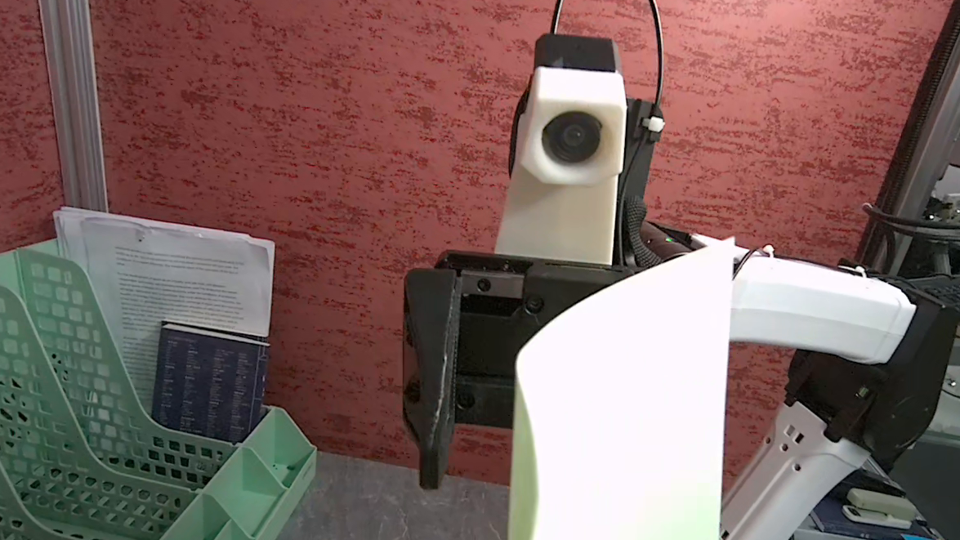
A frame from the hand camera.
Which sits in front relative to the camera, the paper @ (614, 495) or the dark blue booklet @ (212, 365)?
the paper
